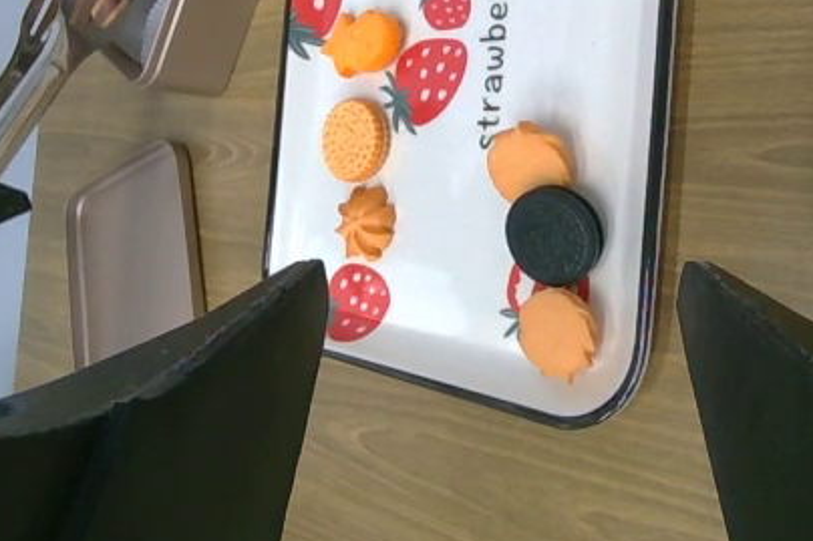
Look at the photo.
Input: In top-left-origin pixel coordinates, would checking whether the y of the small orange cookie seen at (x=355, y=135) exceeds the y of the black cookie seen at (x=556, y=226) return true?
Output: no
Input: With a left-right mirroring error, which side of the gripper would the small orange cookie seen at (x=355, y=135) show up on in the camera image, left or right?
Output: right
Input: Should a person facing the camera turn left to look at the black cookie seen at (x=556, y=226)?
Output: yes
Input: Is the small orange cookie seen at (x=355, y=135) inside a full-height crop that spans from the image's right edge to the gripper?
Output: no
